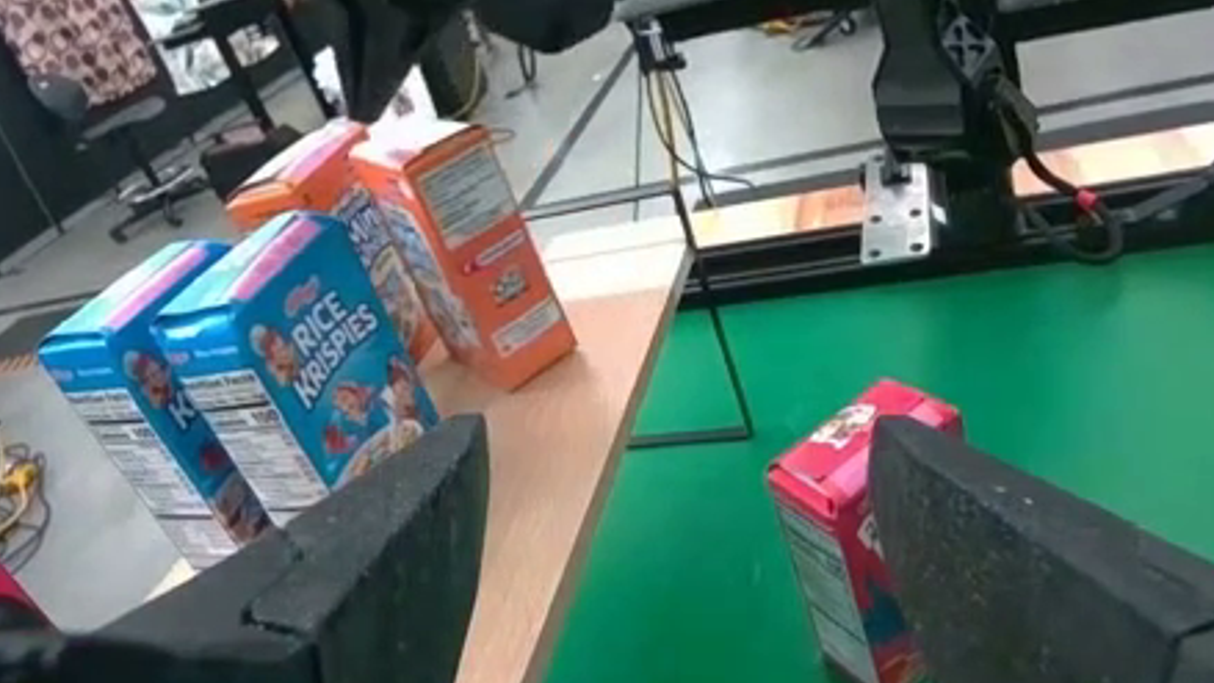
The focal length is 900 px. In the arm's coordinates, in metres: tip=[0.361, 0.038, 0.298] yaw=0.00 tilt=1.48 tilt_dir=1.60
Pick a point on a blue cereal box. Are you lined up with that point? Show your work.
Blue cereal box: pixel (288, 355)
Spot straight below the gripper: below the picture
Gap right in the picture ≈ -0.143 m
Gap up in the picture ≈ 0.188 m
Picture right, in the arm's axes = (cos(yaw), sin(yaw)) = (cos(0.00), sin(0.00)) = (1.000, 0.000)
Picture up, in the arm's axes = (-sin(yaw), cos(yaw)) = (0.000, 1.000)
Move = gap right × picture right + gap up × picture up = -0.143 × (1.000, 0.000) + 0.188 × (0.000, 1.000) = (-0.143, 0.188) m
Goal = tip + move = (0.361, 0.038) + (-0.143, 0.188) = (0.218, 0.226) m
Length of the move = √((-0.143)² + 0.188²) = 0.236 m
Lined up (within 0.02 m)? 0.236 ≥ 0.02, so no
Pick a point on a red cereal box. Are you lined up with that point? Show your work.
Red cereal box: pixel (817, 479)
Spot straight below the gripper: below the picture
Gap right in the picture ≈ 0.026 m
Gap up in the picture ≈ 0.192 m
Picture right, in the arm's axes = (cos(yaw), sin(yaw)) = (cos(0.00), sin(0.00)) = (1.000, 0.000)
Picture up, in the arm's axes = (-sin(yaw), cos(yaw)) = (0.000, 1.000)
Move = gap right × picture right + gap up × picture up = 0.026 × (1.000, 0.000) + 0.192 × (0.000, 1.000) = (0.026, 0.192) m
Goal = tip + move = (0.361, 0.038) + (0.026, 0.192) = (0.387, 0.230) m
Length of the move = √(0.026² + 0.192²) = 0.194 m
Lined up (within 0.02 m)? 0.194 ≥ 0.02, so no
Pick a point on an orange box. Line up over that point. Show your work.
Orange box: pixel (430, 164)
Spot straight below the gripper: below the picture
Gap right in the picture ≈ -0.096 m
Gap up in the picture ≈ 0.286 m
Picture right, in the arm's axes = (cos(yaw), sin(yaw)) = (cos(0.00), sin(0.00)) = (1.000, 0.000)
Picture up, in the arm's axes = (-sin(yaw), cos(yaw)) = (0.000, 1.000)
Move = gap right × picture right + gap up × picture up = -0.096 × (1.000, 0.000) + 0.286 × (0.000, 1.000) = (-0.096, 0.286) m
Goal = tip + move = (0.361, 0.038) + (-0.096, 0.286) = (0.265, 0.324) m
Length of the move = √((-0.096)² + 0.286²) = 0.302 m
Lined up to begin with (within 0.02 m)? 0.302 ≥ 0.02, so no
